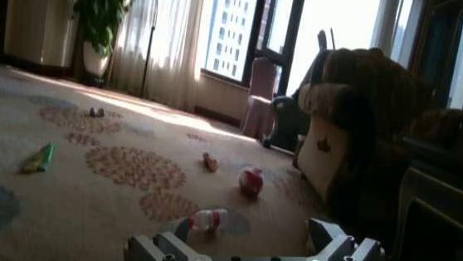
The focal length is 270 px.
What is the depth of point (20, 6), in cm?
305.3
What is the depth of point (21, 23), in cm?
307.2
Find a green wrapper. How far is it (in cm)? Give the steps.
Location: (37, 159)
Edge pixels: (23, 173), (53, 152)
Size in the image = sqrt((53 - 23)**2 + (173 - 152)**2) = 37 px
True size ~ 16.5 cm
Depth = focal length * true size / size in the image = 270 * 16.5 / 37 = 120.4 cm
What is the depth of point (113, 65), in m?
4.028
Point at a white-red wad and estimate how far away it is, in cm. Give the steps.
Location: (250, 180)
Edge pixels: (239, 182), (263, 182)
Size in the image = 263 - 239 = 24 px
True size ~ 14.9 cm
Depth = focal length * true size / size in the image = 270 * 14.9 / 24 = 167.6 cm
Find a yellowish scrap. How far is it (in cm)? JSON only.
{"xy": [209, 161], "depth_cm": 189.3}
